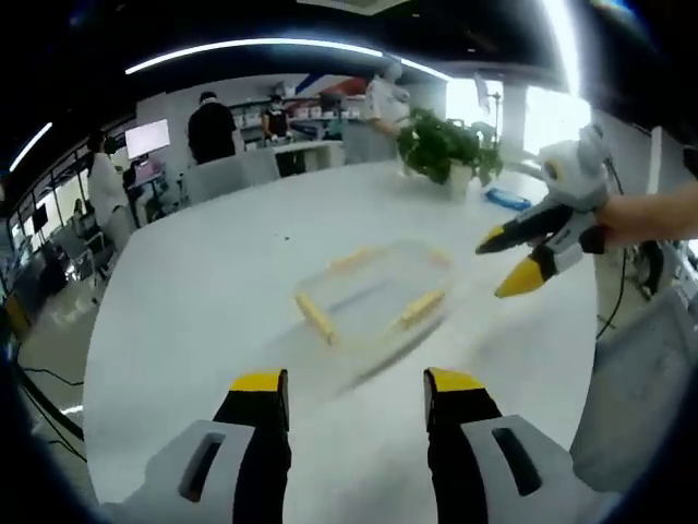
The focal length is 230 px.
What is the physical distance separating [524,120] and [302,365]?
5512 millimetres

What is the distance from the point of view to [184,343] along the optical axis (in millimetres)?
242

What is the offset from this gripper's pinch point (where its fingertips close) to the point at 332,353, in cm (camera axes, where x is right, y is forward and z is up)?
(-2.4, 12.3, -5.0)

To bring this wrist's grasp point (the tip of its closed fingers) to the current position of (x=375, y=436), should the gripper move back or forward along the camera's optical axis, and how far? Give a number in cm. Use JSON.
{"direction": "forward", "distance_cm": 4.1}

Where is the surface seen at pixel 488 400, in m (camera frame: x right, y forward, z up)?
(0.050, 0.065, -0.051)

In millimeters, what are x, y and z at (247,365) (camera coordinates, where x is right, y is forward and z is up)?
(-125, 227, -117)

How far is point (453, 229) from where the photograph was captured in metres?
0.501

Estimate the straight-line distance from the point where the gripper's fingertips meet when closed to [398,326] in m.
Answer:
0.093

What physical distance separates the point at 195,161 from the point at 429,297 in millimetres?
2395

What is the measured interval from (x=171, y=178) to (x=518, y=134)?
22.088 ft

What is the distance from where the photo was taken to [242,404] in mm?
70

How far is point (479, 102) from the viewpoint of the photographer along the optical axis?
4.876ft

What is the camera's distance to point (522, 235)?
0.744ft

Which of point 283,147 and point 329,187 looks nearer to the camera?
point 329,187

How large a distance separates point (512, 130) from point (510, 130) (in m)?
0.027

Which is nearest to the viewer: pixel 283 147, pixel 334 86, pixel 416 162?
pixel 416 162

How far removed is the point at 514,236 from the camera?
0.234 metres

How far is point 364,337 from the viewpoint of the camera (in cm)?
26.5

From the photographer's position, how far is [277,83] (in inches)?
144.05

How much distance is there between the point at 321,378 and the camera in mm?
219

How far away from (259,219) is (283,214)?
0.224ft

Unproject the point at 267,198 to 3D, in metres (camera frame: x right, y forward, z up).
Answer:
(-0.307, 0.748, 0.229)

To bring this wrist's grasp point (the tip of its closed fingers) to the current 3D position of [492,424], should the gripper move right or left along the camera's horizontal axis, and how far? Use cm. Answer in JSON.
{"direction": "right", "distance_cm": 4.5}

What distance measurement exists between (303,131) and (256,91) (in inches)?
58.34

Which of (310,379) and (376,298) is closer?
(310,379)

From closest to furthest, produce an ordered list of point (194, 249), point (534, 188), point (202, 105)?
point (194, 249)
point (534, 188)
point (202, 105)
